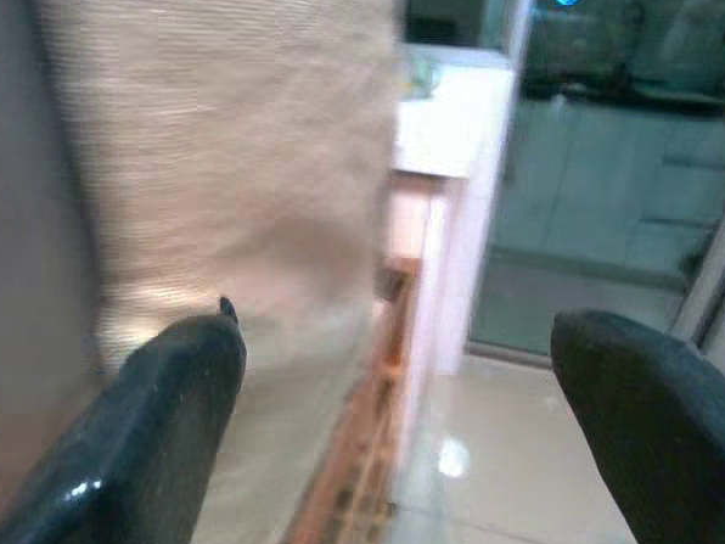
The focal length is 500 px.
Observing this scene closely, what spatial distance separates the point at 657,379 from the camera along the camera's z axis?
0.071 metres

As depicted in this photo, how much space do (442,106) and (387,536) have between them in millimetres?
804

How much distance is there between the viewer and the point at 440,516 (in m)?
1.003

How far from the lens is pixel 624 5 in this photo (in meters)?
1.019

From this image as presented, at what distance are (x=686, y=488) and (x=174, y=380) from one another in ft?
0.230

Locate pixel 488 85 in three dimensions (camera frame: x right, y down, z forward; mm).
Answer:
(249, -368, 991)

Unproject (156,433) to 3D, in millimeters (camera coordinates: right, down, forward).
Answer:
(-26, 21, 63)

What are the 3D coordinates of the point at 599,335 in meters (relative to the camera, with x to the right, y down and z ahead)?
(0.042, 0.011, 0.088)

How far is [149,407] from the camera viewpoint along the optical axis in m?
0.063

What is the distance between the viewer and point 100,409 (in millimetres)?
62

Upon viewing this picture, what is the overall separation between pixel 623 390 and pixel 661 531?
0.020 m

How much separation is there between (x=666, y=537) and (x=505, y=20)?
1.174m

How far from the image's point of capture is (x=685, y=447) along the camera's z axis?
0.065 meters

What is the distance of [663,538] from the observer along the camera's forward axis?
2.74 inches

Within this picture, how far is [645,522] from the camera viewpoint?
7.4cm

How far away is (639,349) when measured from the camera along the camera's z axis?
0.078 metres
